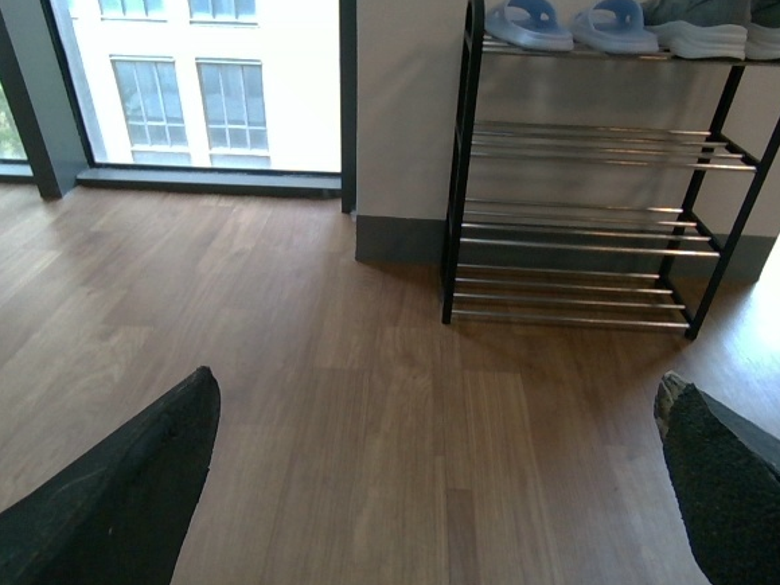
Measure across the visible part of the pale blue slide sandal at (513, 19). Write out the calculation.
True size: about 10.8 cm
Endpoints: (486, 17), (557, 23)
Size in pixels = sqrt((557 - 486)^2 + (23 - 17)^2) = 71 px
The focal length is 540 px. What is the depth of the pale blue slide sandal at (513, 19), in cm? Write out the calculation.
Depth = focal length * true size / size in pixels = 540 * 10.8 / 71 = 82.1 cm
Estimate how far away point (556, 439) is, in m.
0.808
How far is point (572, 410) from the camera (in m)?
0.853
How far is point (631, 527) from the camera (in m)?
0.691
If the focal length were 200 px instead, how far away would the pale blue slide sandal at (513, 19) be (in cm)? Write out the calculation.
Depth = focal length * true size / size in pixels = 200 * 10.8 / 71 = 30.4 cm
